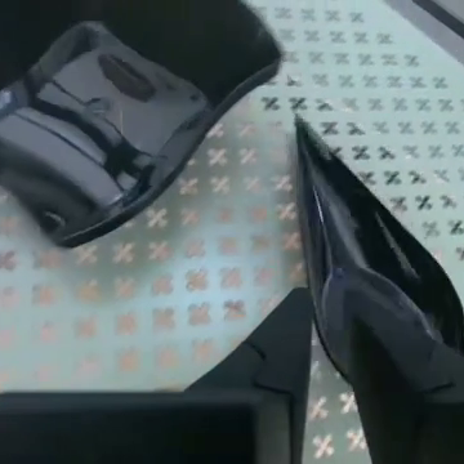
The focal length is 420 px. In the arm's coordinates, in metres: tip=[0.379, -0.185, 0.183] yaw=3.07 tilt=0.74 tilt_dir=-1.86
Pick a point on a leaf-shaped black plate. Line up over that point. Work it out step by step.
Leaf-shaped black plate: at (371, 251)
Going straight down, the gripper lands at: (319, 316)
Offset right in the image ≈ 0.016 m
Offset up in the image ≈ 0.019 m
Image right, in the arm's axes = (cos(yaw), sin(yaw)) = (cos(3.07), sin(3.07)) = (-0.997, 0.072)
Image up, in the arm's axes = (-sin(yaw), cos(yaw)) = (-0.072, -0.997)
Move = offset right × image right + offset up × image up = 0.016 × (-0.997, 0.072) + 0.019 × (-0.072, -0.997) = (-0.017, -0.018) m
Target = tip + move = (0.379, -0.185) + (-0.017, -0.018) = (0.362, -0.203) m
Length of the move = √((-0.017)² + (-0.018)²) = 0.025 m
Already lined up (within 0.02 m)? 0.025 ≥ 0.02, so no
